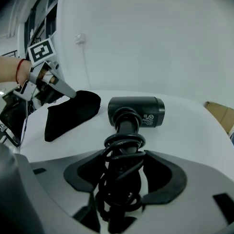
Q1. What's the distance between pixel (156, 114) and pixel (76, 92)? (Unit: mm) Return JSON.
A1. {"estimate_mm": 234}

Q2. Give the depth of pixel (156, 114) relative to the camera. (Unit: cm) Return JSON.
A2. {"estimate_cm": 12.9}

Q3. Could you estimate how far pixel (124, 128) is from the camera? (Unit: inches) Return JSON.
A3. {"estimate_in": 4.6}

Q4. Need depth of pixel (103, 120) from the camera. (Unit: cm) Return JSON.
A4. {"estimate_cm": 22.5}

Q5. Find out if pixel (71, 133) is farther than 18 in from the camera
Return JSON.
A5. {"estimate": false}

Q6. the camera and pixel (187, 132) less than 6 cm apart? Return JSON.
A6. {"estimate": false}

